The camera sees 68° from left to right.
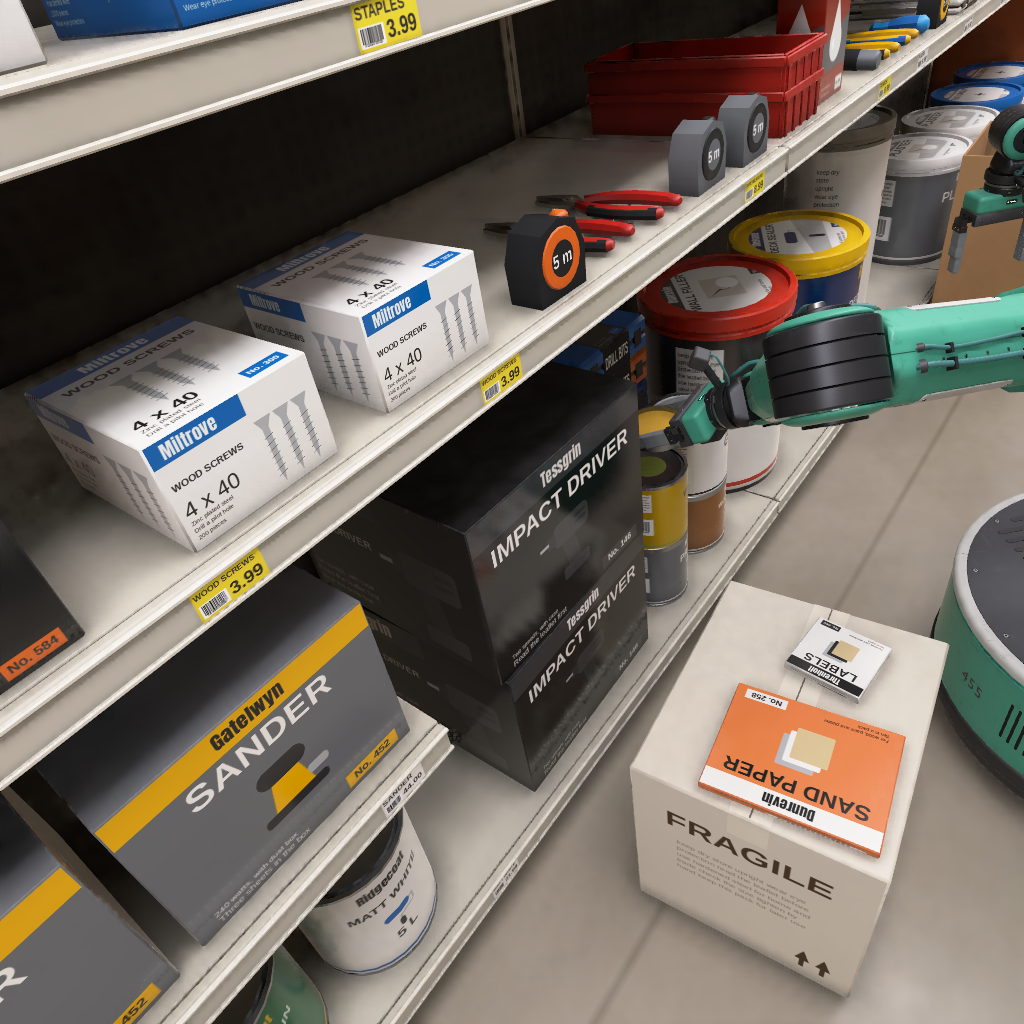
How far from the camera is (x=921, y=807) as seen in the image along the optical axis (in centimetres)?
117.9

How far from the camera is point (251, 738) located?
0.598 m

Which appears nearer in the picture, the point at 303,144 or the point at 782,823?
the point at 782,823

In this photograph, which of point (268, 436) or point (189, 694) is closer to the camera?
point (268, 436)

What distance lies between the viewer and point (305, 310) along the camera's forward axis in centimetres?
59.3

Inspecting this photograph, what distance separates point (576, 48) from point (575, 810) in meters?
1.285

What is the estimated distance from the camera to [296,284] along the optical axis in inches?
24.45

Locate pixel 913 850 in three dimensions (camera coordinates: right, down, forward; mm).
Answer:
(601, 507, 1132)

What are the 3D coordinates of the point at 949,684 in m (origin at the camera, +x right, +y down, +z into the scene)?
(0.701, 0.277, 1.212)

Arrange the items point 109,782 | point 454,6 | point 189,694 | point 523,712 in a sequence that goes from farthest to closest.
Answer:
point 523,712, point 189,694, point 109,782, point 454,6

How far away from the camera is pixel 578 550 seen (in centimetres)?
99.3

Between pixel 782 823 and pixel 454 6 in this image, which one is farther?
pixel 782 823

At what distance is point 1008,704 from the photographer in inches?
42.26

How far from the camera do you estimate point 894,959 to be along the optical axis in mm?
1027

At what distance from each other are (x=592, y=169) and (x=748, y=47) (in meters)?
0.311

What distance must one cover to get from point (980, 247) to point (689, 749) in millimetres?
1662

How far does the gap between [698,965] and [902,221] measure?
2.040 metres

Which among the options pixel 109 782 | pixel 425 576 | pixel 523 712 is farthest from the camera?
pixel 523 712

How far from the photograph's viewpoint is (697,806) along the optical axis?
2.968ft

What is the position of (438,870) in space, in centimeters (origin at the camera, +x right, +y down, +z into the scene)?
(-10.1, 49.4, 104.0)

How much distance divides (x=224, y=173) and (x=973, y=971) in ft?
4.537

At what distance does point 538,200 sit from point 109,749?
0.767m

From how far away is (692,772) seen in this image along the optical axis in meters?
0.919
